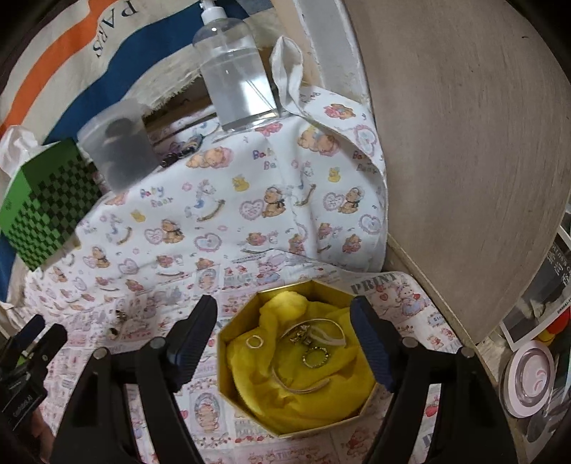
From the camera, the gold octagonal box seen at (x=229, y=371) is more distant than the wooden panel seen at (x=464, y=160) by 2.6 centimeters.
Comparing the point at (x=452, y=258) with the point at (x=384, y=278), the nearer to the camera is the point at (x=452, y=258).
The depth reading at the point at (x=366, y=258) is 31.4 centimeters.
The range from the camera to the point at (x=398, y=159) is 18.7 centimeters.
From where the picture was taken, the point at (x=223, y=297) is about 22.7 centimeters away.
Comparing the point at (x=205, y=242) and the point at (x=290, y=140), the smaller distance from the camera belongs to the point at (x=290, y=140).
